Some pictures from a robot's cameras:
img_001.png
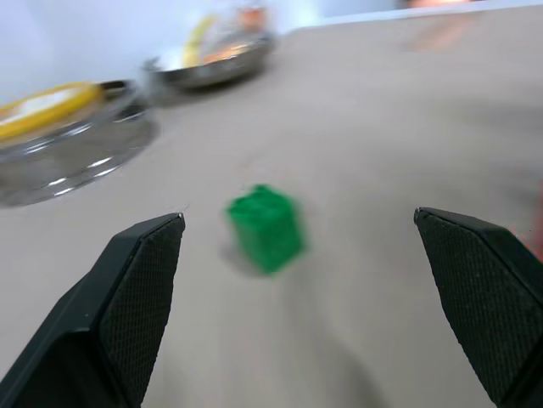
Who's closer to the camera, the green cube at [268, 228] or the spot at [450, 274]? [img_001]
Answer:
the spot at [450, 274]
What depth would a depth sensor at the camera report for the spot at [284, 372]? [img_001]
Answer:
145 millimeters
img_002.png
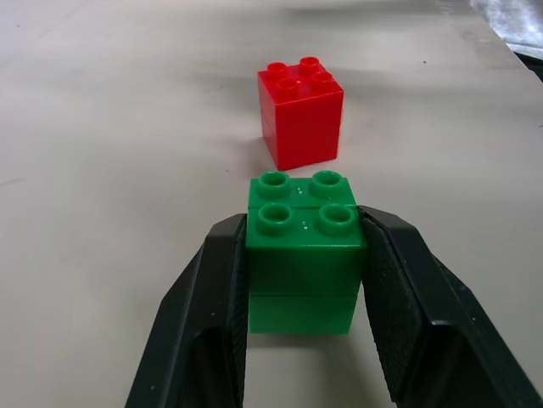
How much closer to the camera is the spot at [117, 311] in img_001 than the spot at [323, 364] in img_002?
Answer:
30 millimeters
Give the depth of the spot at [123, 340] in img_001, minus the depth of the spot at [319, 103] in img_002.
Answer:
-79 millimeters
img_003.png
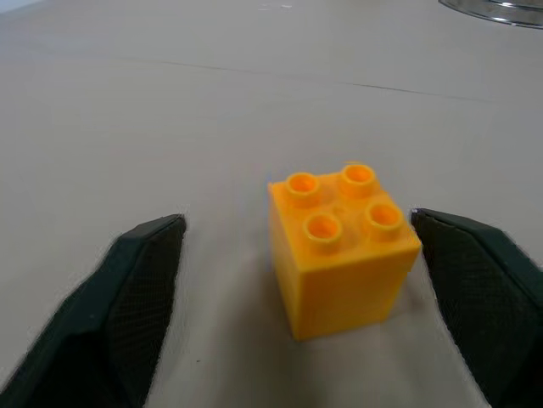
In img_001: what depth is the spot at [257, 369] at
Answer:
148 millimeters
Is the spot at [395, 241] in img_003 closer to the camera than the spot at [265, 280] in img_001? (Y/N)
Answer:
Y
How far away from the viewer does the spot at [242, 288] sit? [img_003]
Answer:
104 millimeters
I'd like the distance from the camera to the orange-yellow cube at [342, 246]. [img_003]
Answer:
78 millimeters
